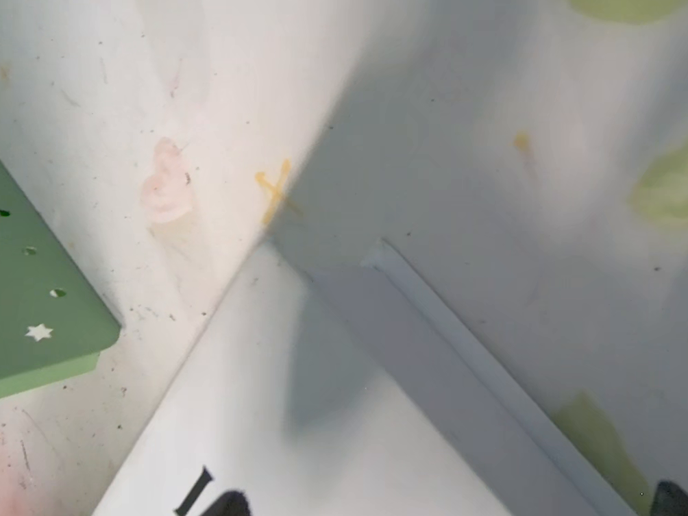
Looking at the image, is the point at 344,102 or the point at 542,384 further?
the point at 344,102

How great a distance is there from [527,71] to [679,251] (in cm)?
6.1

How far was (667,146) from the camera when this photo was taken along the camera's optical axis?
0.10m

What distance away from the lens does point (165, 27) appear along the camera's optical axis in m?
0.21

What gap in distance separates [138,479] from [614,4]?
0.593 ft

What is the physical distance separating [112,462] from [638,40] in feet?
1.00

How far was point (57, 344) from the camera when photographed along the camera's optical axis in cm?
23.9

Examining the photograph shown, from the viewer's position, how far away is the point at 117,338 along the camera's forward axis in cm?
25.5

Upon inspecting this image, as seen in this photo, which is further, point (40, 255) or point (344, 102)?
point (40, 255)

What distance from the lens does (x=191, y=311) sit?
22.7 centimetres

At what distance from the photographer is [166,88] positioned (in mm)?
219

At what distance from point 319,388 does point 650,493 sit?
0.303 feet

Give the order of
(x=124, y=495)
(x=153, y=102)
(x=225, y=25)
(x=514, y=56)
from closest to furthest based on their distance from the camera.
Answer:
(x=514, y=56), (x=124, y=495), (x=225, y=25), (x=153, y=102)

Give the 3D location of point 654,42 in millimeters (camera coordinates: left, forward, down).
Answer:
(-78, 102, -51)

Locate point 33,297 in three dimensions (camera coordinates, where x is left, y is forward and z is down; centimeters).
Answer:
(14.1, 25.3, 1.7)

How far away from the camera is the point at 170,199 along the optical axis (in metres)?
0.23

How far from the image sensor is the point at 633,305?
11.1 centimetres

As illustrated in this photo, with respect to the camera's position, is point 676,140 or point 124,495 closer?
point 676,140

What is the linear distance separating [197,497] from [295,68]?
0.433ft

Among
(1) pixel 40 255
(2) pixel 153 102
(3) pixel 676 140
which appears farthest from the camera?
(1) pixel 40 255

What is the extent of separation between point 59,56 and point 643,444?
0.998 feet

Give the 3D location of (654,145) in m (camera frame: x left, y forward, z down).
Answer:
(-0.079, 0.104, -0.027)

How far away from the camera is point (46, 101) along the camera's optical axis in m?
0.28
